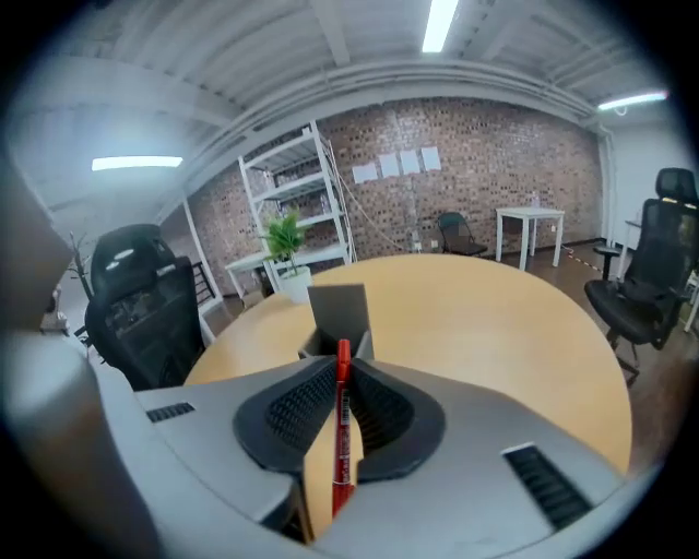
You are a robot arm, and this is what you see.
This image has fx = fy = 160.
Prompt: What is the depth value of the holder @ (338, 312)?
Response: 8 inches

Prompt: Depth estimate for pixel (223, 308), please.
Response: 104 inches

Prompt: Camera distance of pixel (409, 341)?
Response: 11 inches

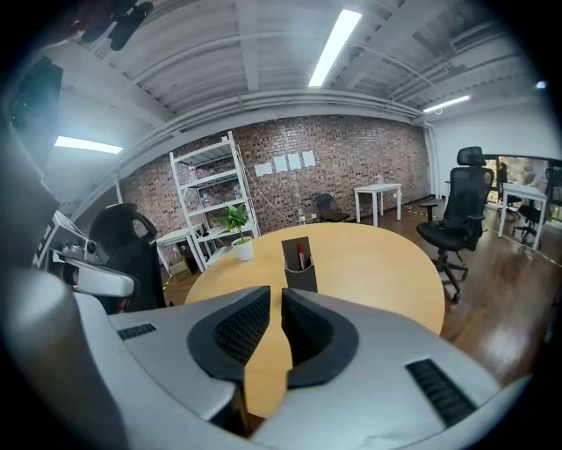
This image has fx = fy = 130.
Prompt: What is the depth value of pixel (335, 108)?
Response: 81 inches

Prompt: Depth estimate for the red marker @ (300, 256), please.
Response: 15 inches

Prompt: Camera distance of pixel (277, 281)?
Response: 18 inches

